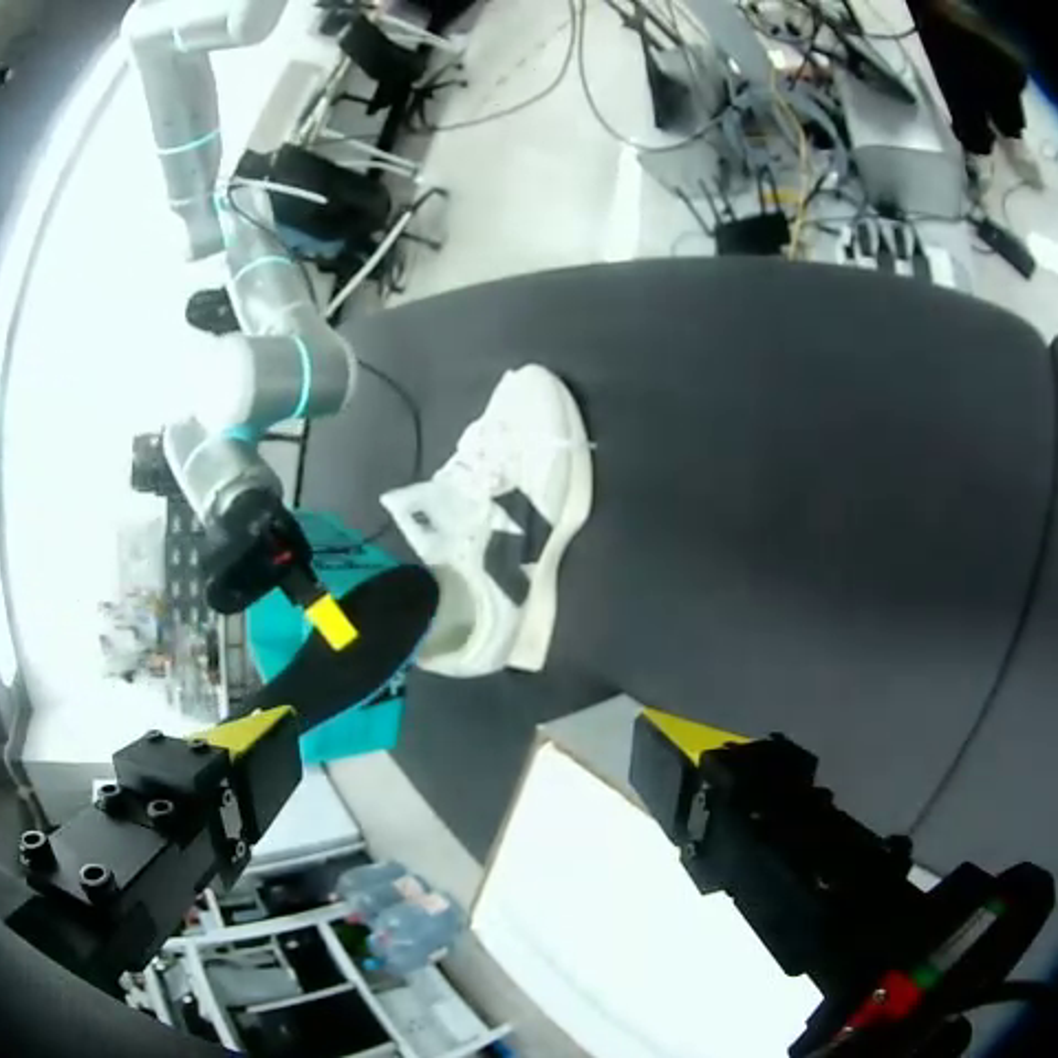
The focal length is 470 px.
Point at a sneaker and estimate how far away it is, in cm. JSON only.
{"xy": [499, 519], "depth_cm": 37.8}
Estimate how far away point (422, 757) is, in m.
0.618
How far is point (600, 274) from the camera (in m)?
0.377
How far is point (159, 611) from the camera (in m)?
2.875
